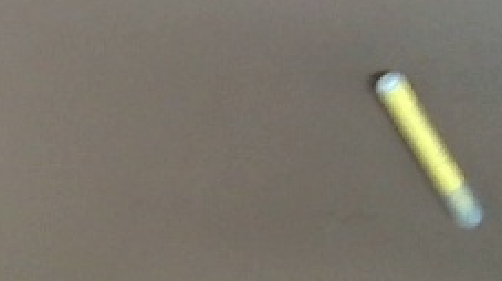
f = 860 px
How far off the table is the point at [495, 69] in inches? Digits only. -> 0.0
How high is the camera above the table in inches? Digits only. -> 18.6
